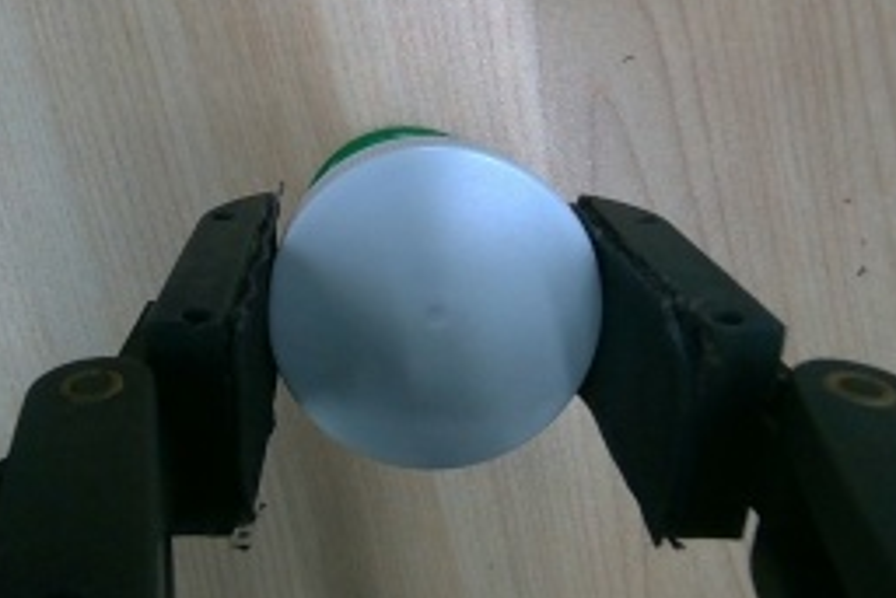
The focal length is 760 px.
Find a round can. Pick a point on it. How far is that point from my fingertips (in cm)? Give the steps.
Where the fingertips would meet: at (418, 264), depth ≈ 11.2 cm
Round can: at (432, 305), depth ≈ 8.6 cm
Forward = object depth - fingertip depth = 8.6 - 11.2 = -2.6 cm
Right of the fingertips ≈ -0.1 cm
Down from the fingertips ≈ 0.3 cm
Total distance = √(forward² + right² + down²) = √((-2.6)² + (-0.1)² + 0.3²) = 2.6 cm
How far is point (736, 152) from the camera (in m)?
0.139
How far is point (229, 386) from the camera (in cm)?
7.4
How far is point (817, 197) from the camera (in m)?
0.141
